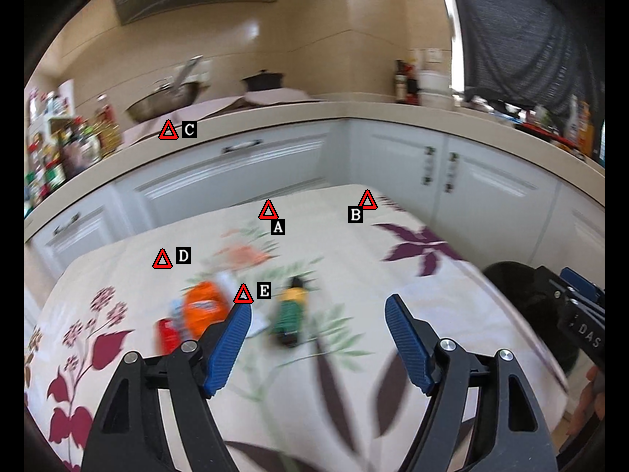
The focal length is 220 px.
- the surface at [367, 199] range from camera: 0.39 m
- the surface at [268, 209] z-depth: 0.38 m
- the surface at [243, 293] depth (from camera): 0.22 m
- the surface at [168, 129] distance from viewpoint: 0.45 m
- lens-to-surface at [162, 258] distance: 0.28 m
